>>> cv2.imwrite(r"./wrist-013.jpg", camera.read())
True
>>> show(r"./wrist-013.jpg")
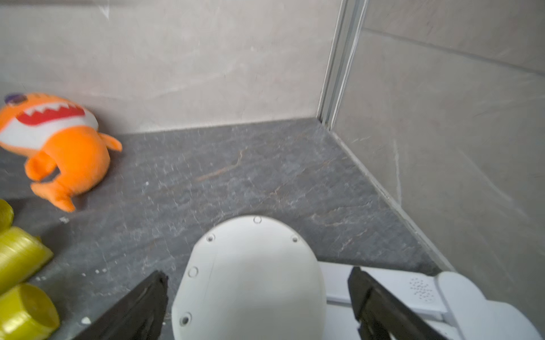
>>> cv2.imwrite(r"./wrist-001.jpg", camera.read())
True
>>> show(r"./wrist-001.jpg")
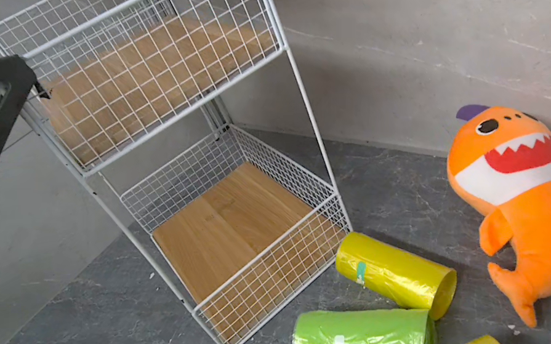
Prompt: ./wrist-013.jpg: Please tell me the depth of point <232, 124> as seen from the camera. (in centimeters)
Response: 46.0 centimeters.

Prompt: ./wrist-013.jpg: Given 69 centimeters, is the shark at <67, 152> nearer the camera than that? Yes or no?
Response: Yes.

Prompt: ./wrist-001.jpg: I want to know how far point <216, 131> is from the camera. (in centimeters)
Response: 93.3 centimeters.

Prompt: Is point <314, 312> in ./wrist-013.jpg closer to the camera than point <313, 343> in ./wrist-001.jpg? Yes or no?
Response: Yes.

